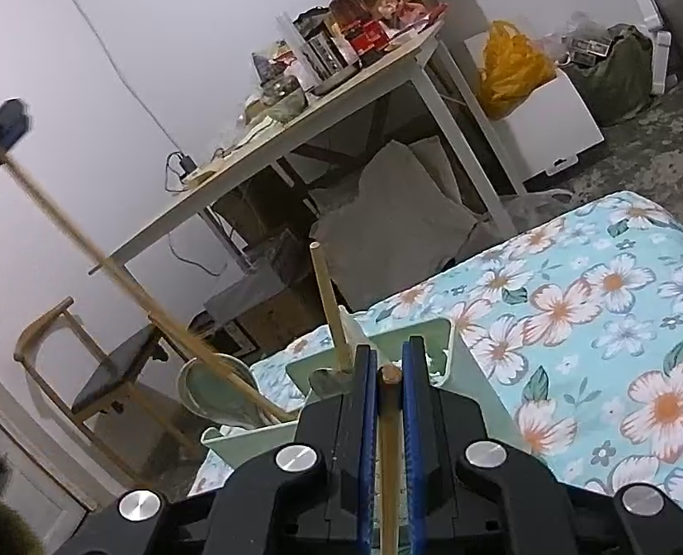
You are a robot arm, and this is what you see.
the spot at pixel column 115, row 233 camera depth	2.23 m
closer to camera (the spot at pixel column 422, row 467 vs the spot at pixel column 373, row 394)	the spot at pixel column 422, row 467
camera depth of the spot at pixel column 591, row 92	1.69 m
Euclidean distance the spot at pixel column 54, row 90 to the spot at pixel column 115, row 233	0.82 m
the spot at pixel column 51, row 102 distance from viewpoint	2.11 m
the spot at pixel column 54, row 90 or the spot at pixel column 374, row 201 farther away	the spot at pixel column 54, row 90
